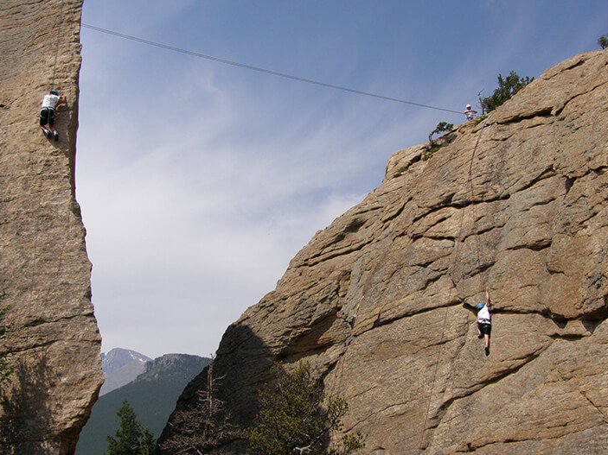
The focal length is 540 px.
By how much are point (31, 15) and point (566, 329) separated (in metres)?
23.9

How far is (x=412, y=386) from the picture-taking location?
756 inches

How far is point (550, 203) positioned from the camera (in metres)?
18.9

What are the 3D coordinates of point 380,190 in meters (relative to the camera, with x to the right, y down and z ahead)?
(4.10, -1.98, 29.01)

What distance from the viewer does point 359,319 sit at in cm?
2334

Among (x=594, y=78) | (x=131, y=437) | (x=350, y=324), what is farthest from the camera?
(x=131, y=437)

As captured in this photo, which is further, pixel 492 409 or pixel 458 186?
pixel 458 186

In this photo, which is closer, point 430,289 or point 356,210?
point 430,289

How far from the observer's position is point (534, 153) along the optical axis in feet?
67.2

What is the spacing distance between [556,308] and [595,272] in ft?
5.29

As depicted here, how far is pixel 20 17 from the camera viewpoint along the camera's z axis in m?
23.3

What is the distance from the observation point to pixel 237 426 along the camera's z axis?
24608 millimetres

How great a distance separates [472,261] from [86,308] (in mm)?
13459

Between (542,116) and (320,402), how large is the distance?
14.6 meters

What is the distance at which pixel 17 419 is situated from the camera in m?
14.9

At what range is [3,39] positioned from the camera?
2270 cm

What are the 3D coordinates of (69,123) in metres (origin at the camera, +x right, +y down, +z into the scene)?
(-8.53, -3.78, 19.75)

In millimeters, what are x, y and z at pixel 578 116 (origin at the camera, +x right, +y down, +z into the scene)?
(9635, -3919, 19163)

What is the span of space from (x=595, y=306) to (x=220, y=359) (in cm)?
1965

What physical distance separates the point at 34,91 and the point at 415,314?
16893 millimetres

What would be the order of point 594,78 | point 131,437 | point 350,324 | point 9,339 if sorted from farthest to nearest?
point 131,437
point 350,324
point 594,78
point 9,339

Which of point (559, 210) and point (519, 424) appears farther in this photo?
point (559, 210)

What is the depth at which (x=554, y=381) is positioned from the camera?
15.4 metres
